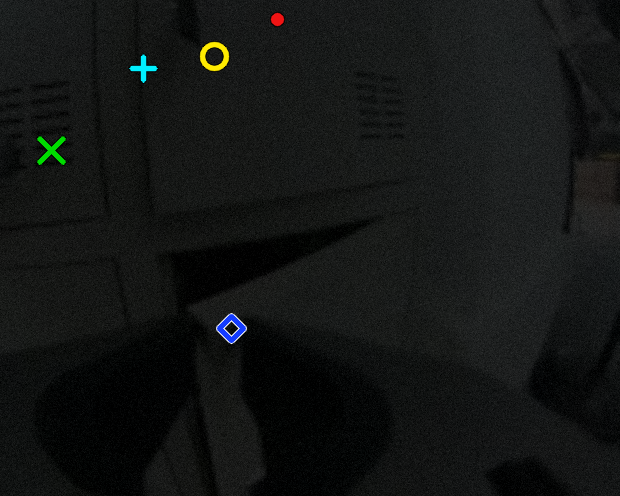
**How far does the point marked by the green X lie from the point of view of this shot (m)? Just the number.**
0.103

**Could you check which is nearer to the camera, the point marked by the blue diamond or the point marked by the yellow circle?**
point marked by the blue diamond

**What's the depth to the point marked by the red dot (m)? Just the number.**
0.151

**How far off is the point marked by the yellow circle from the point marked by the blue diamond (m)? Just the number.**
0.166

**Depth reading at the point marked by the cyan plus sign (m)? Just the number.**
0.112

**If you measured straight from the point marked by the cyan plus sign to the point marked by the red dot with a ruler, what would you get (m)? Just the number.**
0.111

